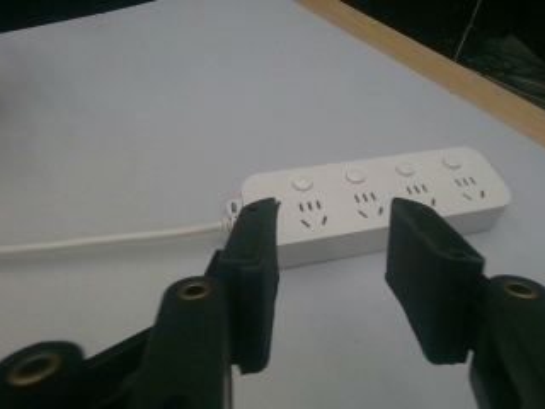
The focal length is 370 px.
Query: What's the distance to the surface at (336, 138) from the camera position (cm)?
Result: The camera is separated from the surface at (336, 138) by 35.8 cm.
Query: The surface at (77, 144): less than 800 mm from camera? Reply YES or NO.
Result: YES.
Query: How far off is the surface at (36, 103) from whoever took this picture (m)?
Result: The distance from the camera to the surface at (36, 103) is 0.386 m.
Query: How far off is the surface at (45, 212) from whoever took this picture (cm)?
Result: Seen from the camera, the surface at (45, 212) lies at a depth of 29.7 cm.
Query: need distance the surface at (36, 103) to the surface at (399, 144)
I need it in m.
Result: The distance separating the surface at (36, 103) and the surface at (399, 144) is roughly 0.366 m.
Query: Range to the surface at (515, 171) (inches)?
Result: The camera is separated from the surface at (515, 171) by 13.0 in.
